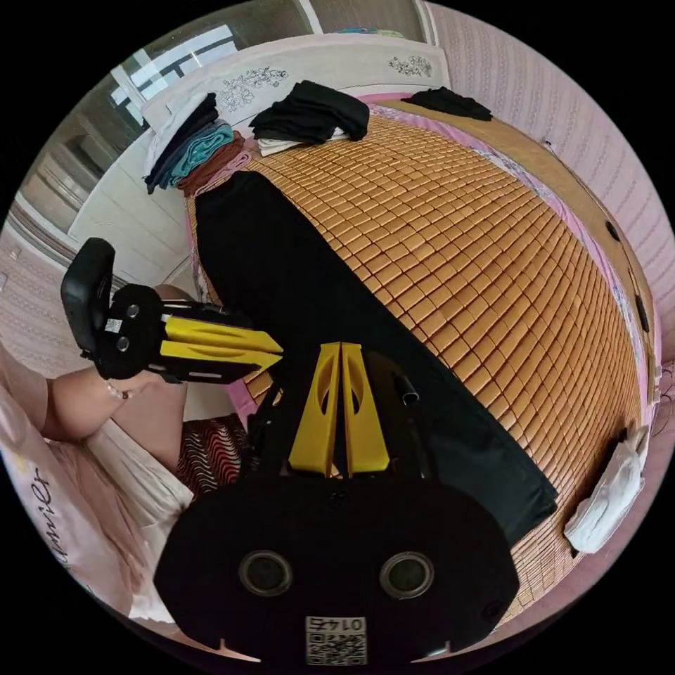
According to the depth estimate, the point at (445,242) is 9.6in from the camera.
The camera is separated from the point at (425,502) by 1.6in.
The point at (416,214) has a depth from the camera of 10.4in.
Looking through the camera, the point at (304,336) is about 9.3in away.
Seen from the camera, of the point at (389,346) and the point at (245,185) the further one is the point at (245,185).
